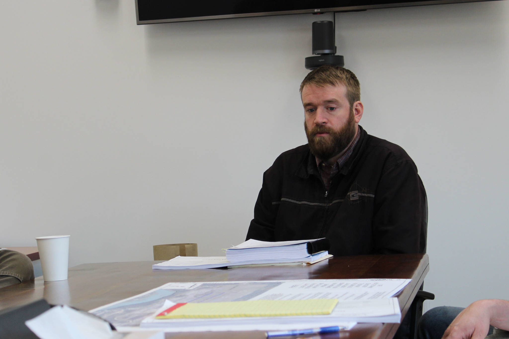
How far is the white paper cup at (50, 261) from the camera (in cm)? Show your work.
Endpoints: (52, 235), (52, 281)
Real span: about 10.6 cm
Apparent span = 281 - 235 = 46 px
Focal length: about 1220 px
Depth = focal length * real span / apparent span = 1220 * 10.6 / 46 = 281.1 cm
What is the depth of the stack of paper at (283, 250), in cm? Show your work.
Endpoints: (225, 251), (329, 246)
Real span: about 24.9 cm
Apparent span = sqrt((329 - 225)^2 + (251 - 246)^2) = 104 px
Depth = focal length * real span / apparent span = 1220 * 24.9 / 104 = 292.1 cm
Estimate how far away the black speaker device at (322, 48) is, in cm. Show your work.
Endpoints: (324, 20), (324, 65)
Real span: about 14.2 cm
Apparent span = 65 - 20 = 45 px
Depth = focal length * real span / apparent span = 1220 * 14.2 / 45 = 385.0 cm
